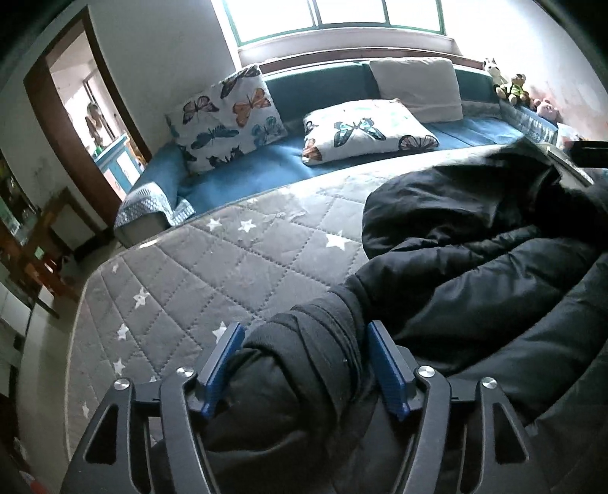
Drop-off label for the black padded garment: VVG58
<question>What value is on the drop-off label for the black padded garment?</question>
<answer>The drop-off label for the black padded garment reads VVG58.</answer>
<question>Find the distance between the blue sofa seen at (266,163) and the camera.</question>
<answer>0.990 m.</answer>
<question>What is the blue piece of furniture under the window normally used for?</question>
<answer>It is normally used for sitting or lounging on.</answer>
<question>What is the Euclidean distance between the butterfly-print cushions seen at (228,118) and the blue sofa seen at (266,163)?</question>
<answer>0.395 m.</answer>
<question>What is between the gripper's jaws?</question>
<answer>Black puffy fabric</answer>
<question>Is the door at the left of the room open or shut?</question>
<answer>Open</answer>
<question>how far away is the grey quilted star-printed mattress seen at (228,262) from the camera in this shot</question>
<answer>0.218 m.</answer>
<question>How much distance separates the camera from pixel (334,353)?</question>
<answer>0.104 m.</answer>
